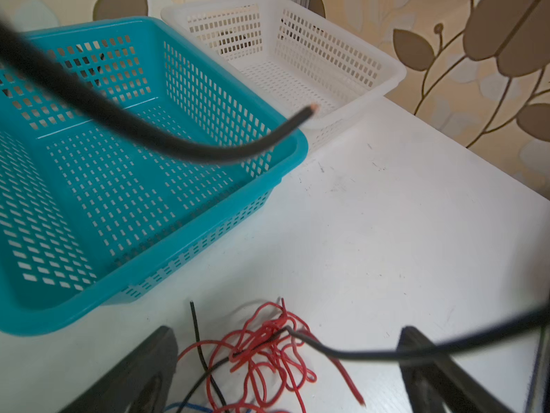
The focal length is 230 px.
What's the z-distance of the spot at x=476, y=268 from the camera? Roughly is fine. Approx. 30 cm
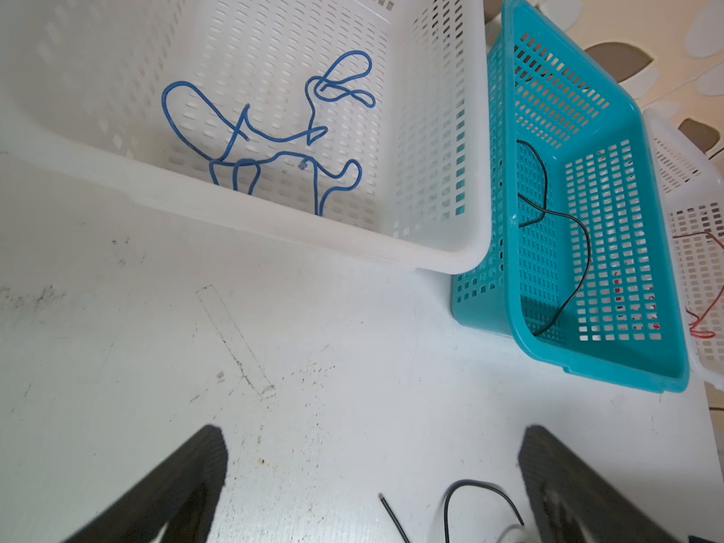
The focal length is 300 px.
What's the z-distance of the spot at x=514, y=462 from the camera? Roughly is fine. Approx. 30 cm
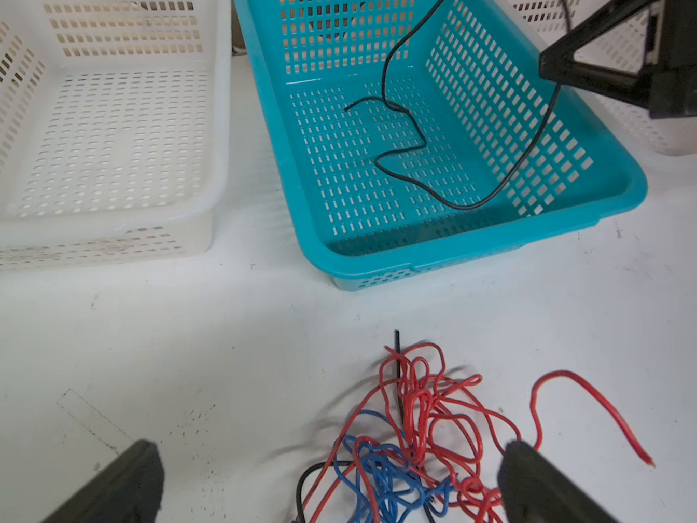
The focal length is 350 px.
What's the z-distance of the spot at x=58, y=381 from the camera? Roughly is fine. Approx. 25 cm
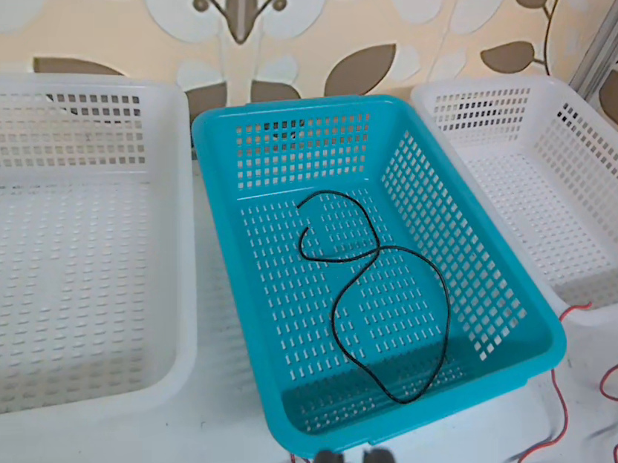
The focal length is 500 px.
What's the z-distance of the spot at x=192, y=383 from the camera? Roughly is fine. Approx. 46 cm
